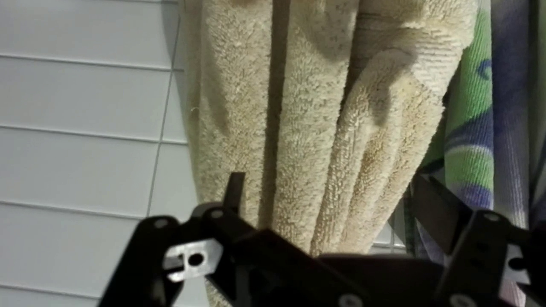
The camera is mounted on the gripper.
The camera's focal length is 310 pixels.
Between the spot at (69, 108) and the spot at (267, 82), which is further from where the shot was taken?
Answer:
The spot at (69, 108)
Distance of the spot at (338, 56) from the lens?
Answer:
Around 0.171 meters
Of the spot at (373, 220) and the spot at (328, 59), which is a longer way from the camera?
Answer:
The spot at (373, 220)
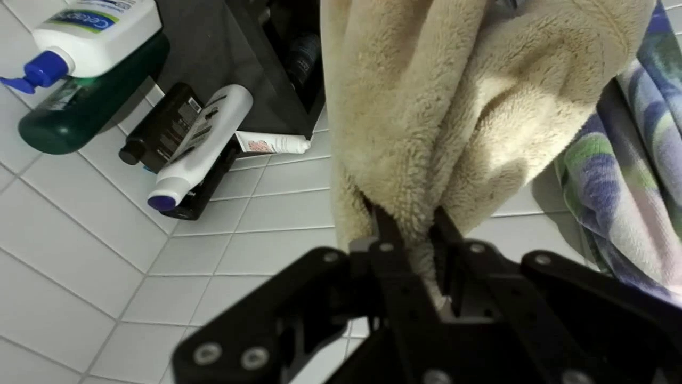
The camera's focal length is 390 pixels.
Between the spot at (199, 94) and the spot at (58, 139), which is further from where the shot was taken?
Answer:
The spot at (199, 94)
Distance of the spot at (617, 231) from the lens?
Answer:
Around 0.293 meters
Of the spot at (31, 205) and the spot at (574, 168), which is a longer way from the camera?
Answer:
The spot at (31, 205)
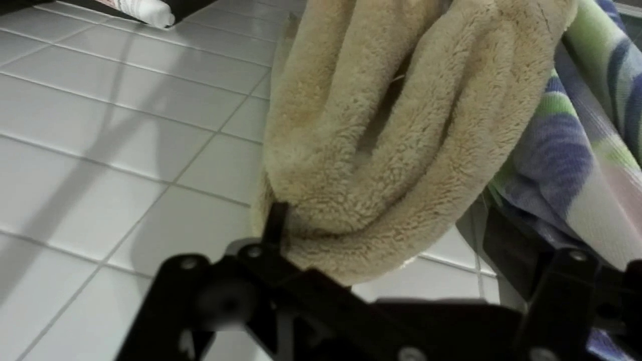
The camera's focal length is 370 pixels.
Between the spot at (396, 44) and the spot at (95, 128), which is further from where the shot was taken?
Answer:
The spot at (95, 128)
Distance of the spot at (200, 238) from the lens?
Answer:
Around 0.242 meters
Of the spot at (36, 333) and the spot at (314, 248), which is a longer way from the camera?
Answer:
The spot at (36, 333)
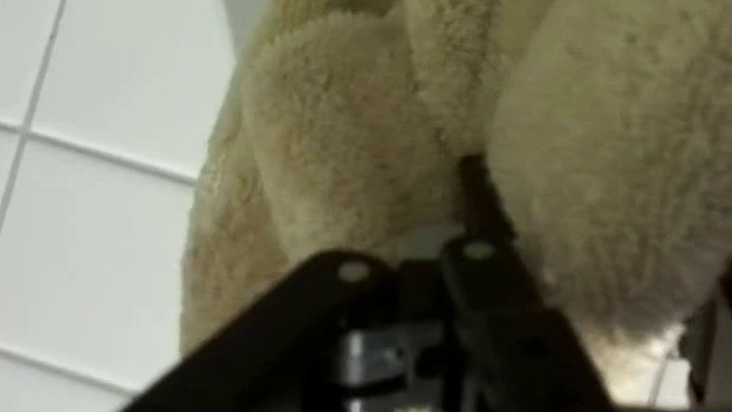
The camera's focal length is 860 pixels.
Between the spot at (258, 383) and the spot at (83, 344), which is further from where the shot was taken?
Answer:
The spot at (83, 344)
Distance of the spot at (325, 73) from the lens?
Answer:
Around 0.166 meters
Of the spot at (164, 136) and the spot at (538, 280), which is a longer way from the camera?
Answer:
The spot at (164, 136)
